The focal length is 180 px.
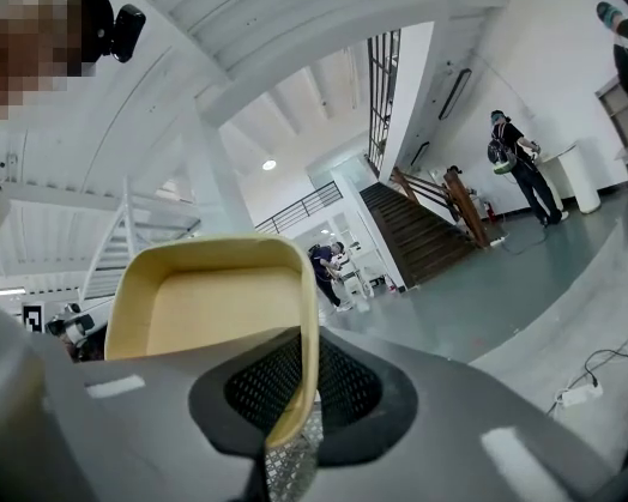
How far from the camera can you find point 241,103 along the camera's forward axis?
1.241 meters

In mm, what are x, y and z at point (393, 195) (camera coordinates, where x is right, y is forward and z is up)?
(2429, 5121, 1662)

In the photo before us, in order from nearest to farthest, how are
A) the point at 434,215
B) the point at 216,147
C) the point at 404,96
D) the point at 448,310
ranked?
the point at 216,147
the point at 448,310
the point at 404,96
the point at 434,215

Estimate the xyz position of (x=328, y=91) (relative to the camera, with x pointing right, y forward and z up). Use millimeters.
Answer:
(573, 5355, 5896)

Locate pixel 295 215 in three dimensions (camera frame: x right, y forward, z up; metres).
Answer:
(-0.814, 7.805, 1.574)

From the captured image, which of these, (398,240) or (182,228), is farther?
(398,240)

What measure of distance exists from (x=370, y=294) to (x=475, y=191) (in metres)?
3.410

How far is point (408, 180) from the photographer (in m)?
4.499

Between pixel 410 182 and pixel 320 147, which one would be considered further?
pixel 320 147

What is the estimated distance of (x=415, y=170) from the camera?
205.19 inches

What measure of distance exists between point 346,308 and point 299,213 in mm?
5455

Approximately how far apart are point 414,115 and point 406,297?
2956mm

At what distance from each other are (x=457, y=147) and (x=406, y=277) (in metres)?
3.223

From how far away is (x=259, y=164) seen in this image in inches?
300.50

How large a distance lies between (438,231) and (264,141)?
724.9cm

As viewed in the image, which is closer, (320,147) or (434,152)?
(434,152)

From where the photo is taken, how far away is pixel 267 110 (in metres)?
5.409

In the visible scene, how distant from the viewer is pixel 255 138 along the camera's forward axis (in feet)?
21.020

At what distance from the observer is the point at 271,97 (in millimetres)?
4950

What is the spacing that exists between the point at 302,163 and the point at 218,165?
6955mm

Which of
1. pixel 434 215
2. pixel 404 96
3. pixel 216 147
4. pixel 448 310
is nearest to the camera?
pixel 216 147

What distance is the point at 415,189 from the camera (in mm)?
4077

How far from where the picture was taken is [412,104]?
2.121 meters
